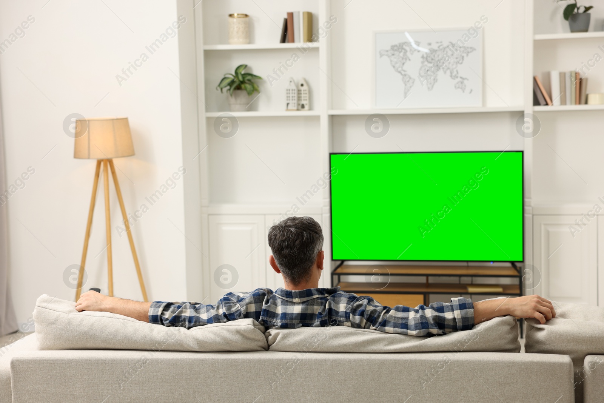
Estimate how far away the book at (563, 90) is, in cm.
360.0
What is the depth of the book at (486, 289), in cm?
352.7
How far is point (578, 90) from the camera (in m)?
3.594
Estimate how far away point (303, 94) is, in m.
3.900
